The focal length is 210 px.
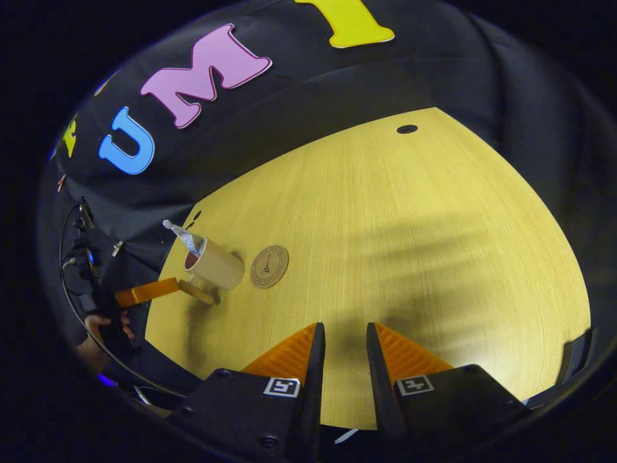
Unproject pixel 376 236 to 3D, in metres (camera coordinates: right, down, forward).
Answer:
(0.095, 0.009, 0.281)

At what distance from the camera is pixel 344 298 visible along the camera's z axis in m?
0.250

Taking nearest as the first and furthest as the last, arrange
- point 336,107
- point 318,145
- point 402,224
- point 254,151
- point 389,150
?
point 402,224 < point 389,150 < point 336,107 < point 318,145 < point 254,151

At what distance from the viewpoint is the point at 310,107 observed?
0.490m

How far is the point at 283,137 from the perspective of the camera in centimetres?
60.4

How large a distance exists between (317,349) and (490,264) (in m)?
0.208

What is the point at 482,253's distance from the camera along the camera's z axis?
0.173 meters

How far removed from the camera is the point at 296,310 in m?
0.280

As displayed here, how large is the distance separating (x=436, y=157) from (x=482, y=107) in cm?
30.4

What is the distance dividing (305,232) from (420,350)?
302 mm

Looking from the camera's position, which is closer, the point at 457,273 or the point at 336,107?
the point at 457,273

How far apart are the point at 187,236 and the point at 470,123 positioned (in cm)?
74.4

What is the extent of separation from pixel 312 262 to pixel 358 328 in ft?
0.458

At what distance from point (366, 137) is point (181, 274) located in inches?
28.85

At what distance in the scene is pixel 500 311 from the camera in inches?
4.93

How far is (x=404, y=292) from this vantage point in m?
0.209

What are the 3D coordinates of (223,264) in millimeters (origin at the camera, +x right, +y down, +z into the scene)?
(-163, 70, 369)

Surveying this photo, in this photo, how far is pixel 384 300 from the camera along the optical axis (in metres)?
0.218

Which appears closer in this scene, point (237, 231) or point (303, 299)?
point (303, 299)

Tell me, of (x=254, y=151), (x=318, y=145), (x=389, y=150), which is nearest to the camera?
(x=389, y=150)

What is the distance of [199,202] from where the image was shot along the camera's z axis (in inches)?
35.91

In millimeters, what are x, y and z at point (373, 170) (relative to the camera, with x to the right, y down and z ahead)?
(124, -138, 375)

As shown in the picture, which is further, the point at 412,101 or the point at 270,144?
the point at 270,144
